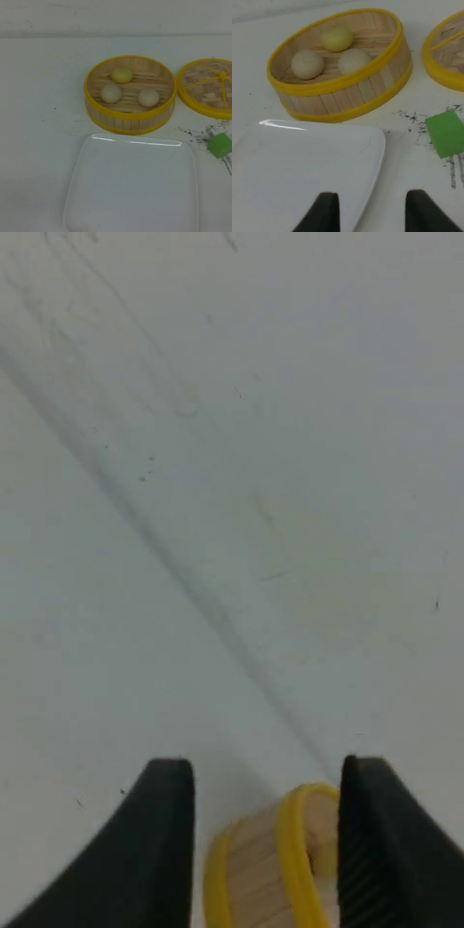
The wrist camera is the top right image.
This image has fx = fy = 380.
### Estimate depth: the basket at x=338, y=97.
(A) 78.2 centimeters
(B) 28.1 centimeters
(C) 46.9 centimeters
(C)

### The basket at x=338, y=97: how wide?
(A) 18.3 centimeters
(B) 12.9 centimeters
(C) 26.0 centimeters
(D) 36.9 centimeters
(A)

